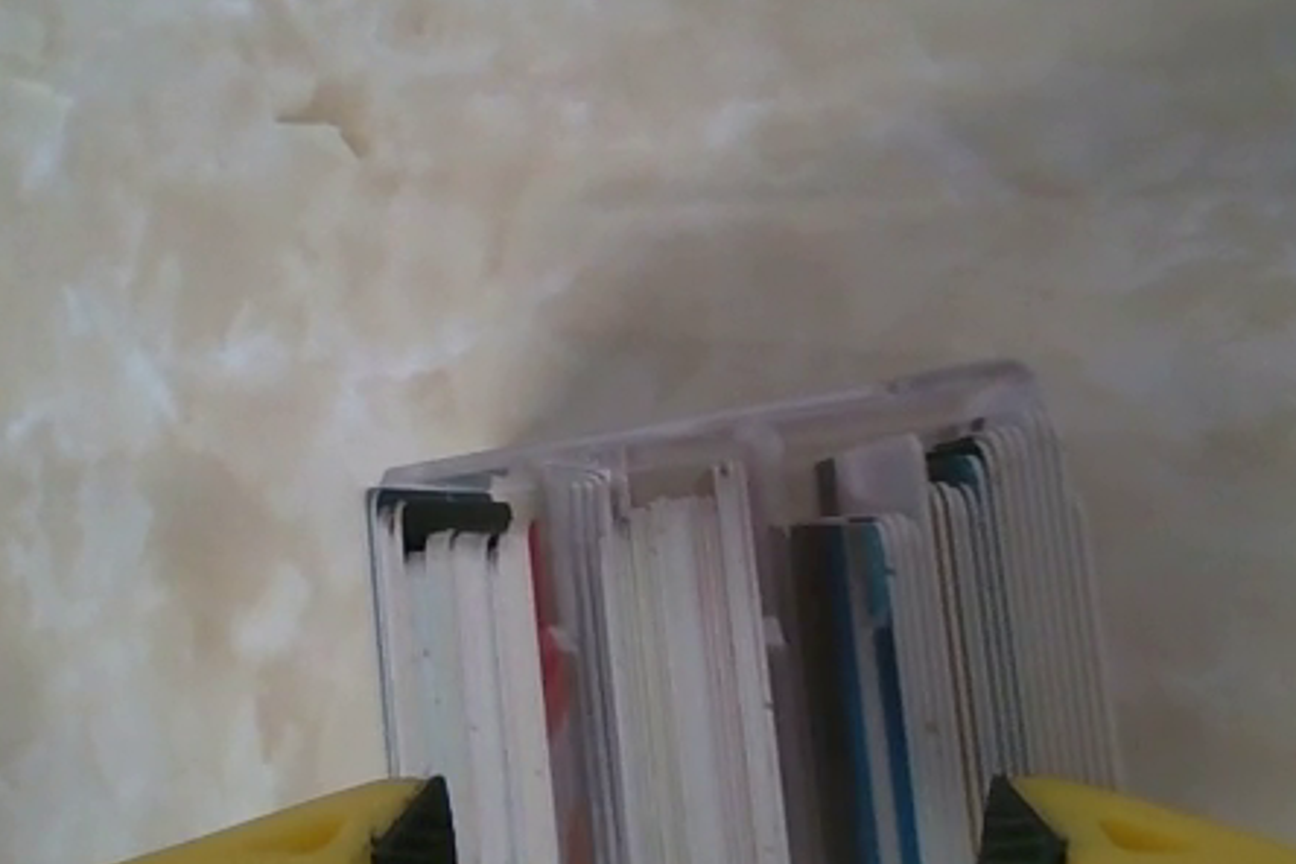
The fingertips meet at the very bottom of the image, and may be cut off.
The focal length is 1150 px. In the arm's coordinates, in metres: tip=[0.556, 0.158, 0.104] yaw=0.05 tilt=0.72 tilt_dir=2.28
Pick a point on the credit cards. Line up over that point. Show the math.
Credit cards: pixel (716, 681)
Where the gripper would land: (856, 763)
Error right in the image ≈ -0.015 m
Error up in the image ≈ 0.008 m
Image right, in the arm's axes = (cos(yaw), sin(yaw)) = (cos(0.05), sin(0.05)) = (0.999, 0.050)
Image up, in the arm's axes = (-sin(yaw), cos(yaw)) = (-0.050, 0.999)
Move = error right · image right + error up · image up = -0.015 · (0.999, 0.050) + 0.008 · (-0.050, 0.999) = (-0.015, 0.007) m
Target = tip + move = (0.556, 0.158) + (-0.015, 0.007) = (0.541, 0.165) m
Length of the move = √((-0.015)² + 0.007²) = 0.017 m
Already lined up (within 0.02 m)? 0.017 < 0.02, so yes
